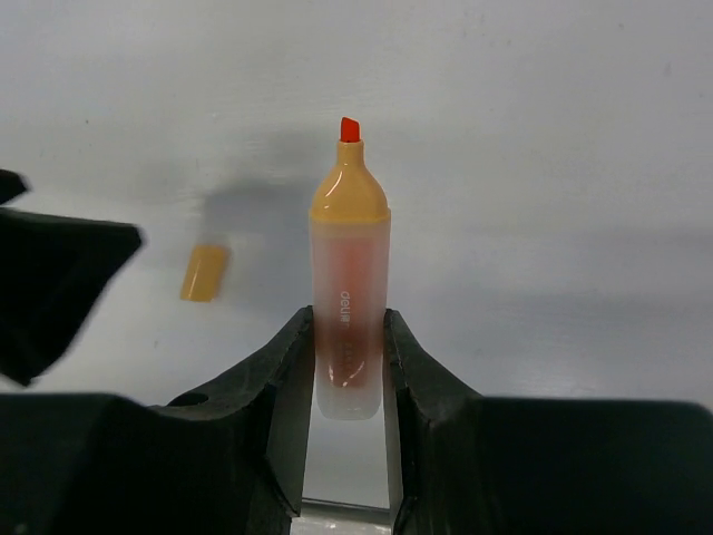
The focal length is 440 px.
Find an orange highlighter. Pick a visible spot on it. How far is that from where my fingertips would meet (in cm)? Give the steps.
Where the fingertips would meet: pixel (348, 320), depth ~ 14.9 cm
Orange highlighter: pixel (350, 214), depth ~ 12.1 cm
Forward = object depth - fingertip depth = 12.1 - 14.9 = -2.8 cm
Right of the fingertips ~ 0.1 cm
Down from the fingertips ~ -3.3 cm
Straight-line distance = sqrt(forward**2 + right**2 + down**2) = sqrt((-2.8)**2 + 0.1**2 + (-3.3)**2) = 4.3 cm
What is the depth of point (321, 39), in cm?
29.4
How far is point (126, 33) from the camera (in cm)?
32.2
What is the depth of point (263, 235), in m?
0.312
